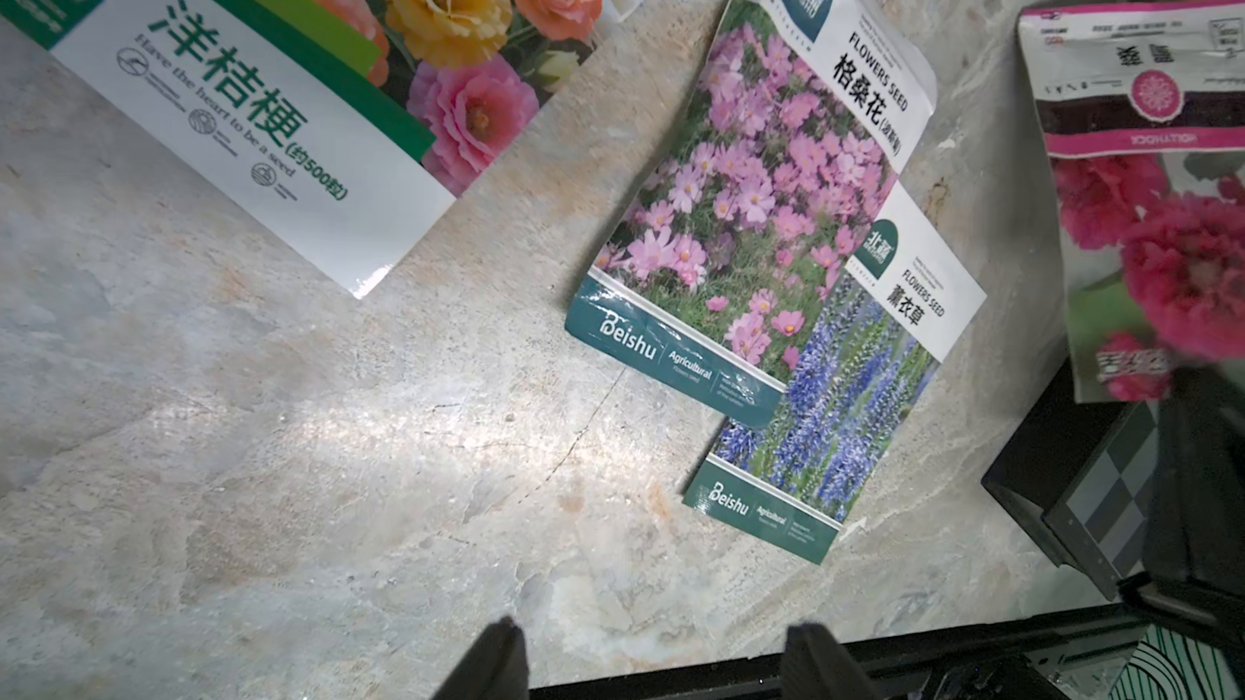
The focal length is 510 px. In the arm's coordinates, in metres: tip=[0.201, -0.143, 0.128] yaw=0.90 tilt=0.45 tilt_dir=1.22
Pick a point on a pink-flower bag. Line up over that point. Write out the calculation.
Pink-flower bag: pixel (1184, 235)
Where the gripper would land: (526, 400)
Gap right in the picture: about 0.282 m
Gap up in the picture: about 0.052 m
Picture right, in the arm's axes = (cos(yaw), sin(yaw)) = (cos(0.90), sin(0.90)) = (0.622, 0.783)
Picture up, in the arm's axes = (-sin(yaw), cos(yaw)) = (-0.783, 0.622)
Move = gap right * picture right + gap up * picture up = 0.282 * (0.622, 0.783) + 0.052 * (-0.783, 0.622) = (0.135, 0.253) m
New position = tip + move = (0.201, -0.143) + (0.135, 0.253) = (0.336, 0.110) m
Length of the move = sqrt(0.135^2 + 0.253^2) = 0.287 m
Already lined up (within 0.02 m)? 0.287 >= 0.02, so no
